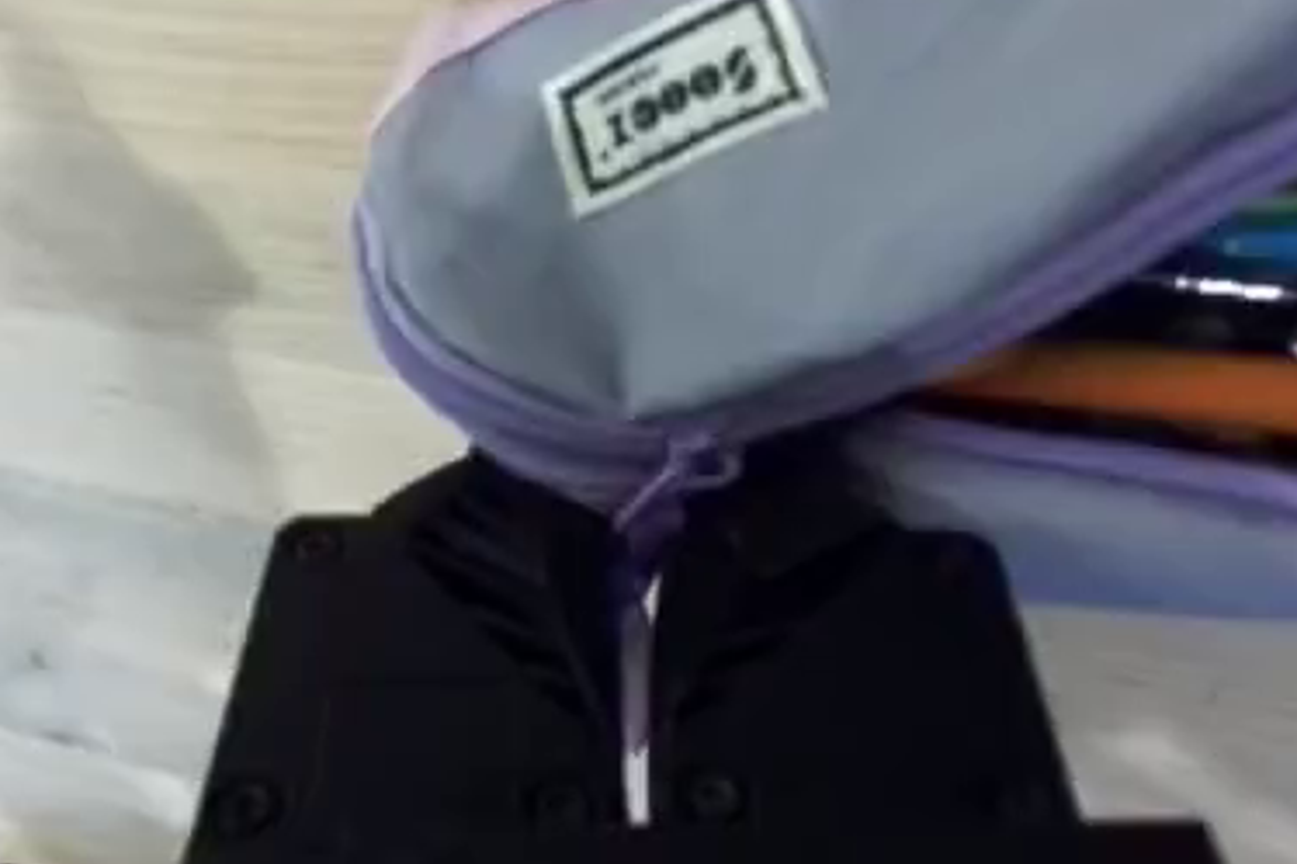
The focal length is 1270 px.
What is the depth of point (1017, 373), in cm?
18.4
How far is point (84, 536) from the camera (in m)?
0.315
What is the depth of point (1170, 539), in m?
0.179
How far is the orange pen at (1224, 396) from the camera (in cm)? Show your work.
True span ≈ 1.2 cm
Edges: (1221, 437), (1228, 354)
Span in pixels = sqrt((1228 - 1221)^2 + (437 - 354)^2) = 83 px
Depth = focal length * true span / span in pixels = 1270 * 1.2 / 83 = 18.4 cm
